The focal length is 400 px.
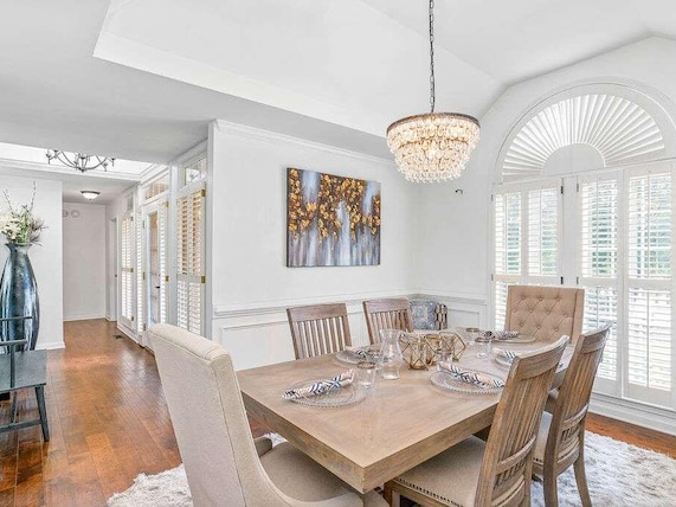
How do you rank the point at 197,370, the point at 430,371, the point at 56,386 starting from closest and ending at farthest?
the point at 197,370 < the point at 430,371 < the point at 56,386

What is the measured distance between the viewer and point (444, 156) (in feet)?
7.51

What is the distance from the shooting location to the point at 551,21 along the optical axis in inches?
112

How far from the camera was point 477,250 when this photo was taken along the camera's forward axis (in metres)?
4.23

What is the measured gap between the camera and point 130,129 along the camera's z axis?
361 cm

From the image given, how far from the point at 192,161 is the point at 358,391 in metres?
3.36

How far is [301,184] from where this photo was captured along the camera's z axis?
3.85m

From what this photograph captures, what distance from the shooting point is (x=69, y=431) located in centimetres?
312

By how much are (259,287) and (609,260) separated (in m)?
3.03

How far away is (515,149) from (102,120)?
149 inches

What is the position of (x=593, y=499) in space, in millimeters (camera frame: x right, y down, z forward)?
(1416, 1359, 2142)

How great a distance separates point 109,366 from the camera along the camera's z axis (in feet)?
16.3

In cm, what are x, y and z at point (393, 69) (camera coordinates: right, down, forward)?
(47, -154, 331)

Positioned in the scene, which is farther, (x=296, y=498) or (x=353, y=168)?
(x=353, y=168)

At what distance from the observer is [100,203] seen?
8.61 m

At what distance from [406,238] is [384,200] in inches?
23.0

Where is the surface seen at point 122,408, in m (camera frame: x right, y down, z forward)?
(-1.92, 1.38, 3.60)

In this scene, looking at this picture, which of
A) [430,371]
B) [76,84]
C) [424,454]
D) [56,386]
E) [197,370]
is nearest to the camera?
[197,370]

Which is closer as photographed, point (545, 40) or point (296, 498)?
point (296, 498)

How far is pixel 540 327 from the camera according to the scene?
2.85 meters

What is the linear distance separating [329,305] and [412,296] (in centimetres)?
241

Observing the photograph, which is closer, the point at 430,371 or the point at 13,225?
the point at 430,371

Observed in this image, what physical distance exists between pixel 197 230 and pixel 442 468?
311cm
